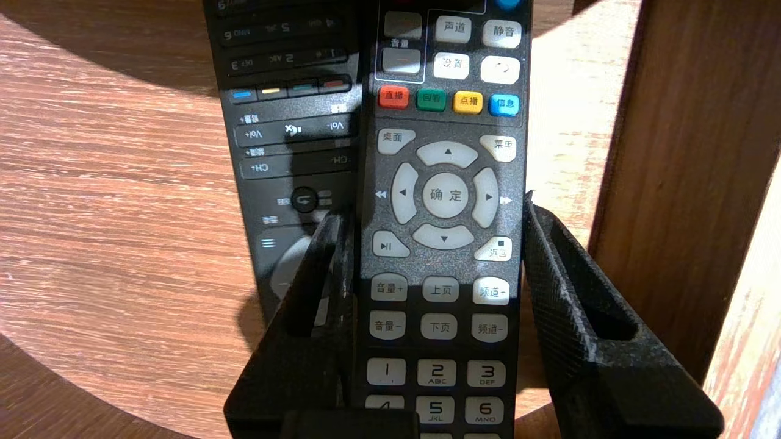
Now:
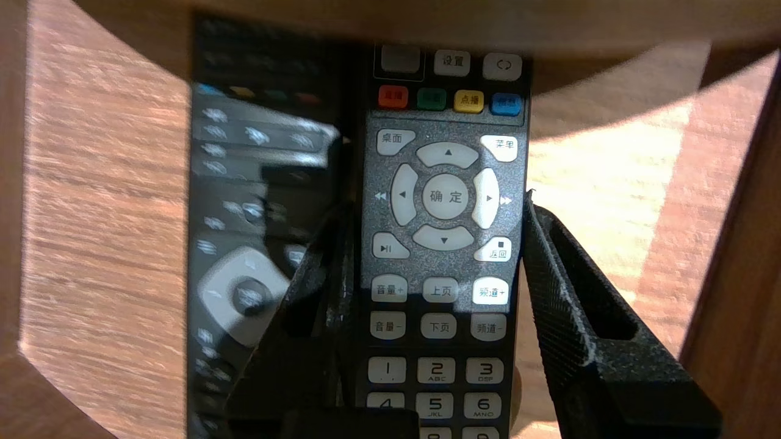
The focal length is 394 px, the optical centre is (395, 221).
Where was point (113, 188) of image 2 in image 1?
[43, 170]
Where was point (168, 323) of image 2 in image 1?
[115, 288]
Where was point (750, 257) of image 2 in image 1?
[628, 176]
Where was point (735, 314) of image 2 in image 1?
[617, 232]
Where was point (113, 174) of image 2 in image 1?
[40, 156]
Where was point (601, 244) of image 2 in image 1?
hidden
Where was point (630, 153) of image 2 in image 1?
hidden
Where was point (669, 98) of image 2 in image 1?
[545, 27]
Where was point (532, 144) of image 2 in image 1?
hidden
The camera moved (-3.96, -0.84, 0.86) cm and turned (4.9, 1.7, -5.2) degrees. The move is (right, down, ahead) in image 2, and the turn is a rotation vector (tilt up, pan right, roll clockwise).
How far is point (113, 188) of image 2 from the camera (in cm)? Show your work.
Same point in image 1: (43, 170)
Lens distortion: too large to triangulate
Depth by eye ≈ 14.6 cm
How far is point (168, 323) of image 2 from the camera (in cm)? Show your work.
Same point in image 1: (115, 288)
Lens distortion: small
Corrected for the turn = (115, 288) rotated by (-4.9, -1.7, 5.2) degrees = (86, 298)
Disparity in x = 86 - 168 = -82 px
Pixels from centre = 86 - 395 = -309 px
Depth = (focal length × move right - pixels from centre × move ahead) / disparity = (394 × (-3.96) - (-309) × 0.86) / (-82) = (-1560.24 - (-265.74)) / (-82) = -1294.5 / (-82) = 15.8 cm
